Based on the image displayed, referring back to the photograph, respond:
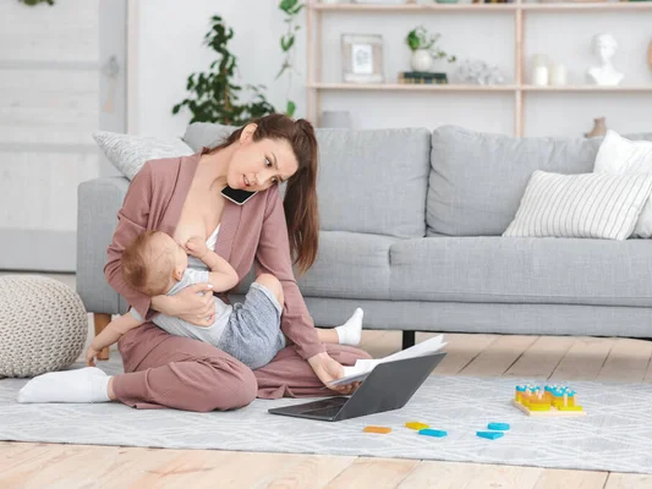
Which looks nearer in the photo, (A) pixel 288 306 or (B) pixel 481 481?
(B) pixel 481 481

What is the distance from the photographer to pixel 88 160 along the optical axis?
6440 millimetres

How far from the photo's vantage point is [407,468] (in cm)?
233

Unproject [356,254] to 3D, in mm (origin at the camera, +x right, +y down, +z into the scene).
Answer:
(95, 32, 3553)

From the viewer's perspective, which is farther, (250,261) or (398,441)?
(250,261)

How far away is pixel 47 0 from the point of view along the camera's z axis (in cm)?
639

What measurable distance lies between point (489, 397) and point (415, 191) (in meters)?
1.16

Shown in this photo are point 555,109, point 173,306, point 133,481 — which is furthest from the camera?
point 555,109

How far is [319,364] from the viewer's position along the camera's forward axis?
3010 mm

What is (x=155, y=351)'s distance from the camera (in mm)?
2969

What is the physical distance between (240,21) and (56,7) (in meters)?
1.03

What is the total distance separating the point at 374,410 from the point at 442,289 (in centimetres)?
74

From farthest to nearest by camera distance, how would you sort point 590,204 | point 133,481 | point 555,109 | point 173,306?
point 555,109 → point 590,204 → point 173,306 → point 133,481

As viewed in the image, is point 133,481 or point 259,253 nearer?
point 133,481

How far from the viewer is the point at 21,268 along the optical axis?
655cm

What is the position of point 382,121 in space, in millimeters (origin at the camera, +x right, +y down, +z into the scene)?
(310, -677, 6304)

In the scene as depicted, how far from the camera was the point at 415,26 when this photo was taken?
6.22 meters

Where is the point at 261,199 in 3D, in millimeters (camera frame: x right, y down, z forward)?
(-177, -122, 3127)

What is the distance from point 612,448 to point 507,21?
3.96 metres

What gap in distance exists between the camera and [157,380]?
2.85m

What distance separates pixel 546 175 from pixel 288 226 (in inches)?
41.7

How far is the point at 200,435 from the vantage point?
2.58 meters

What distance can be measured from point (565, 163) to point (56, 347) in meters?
1.84
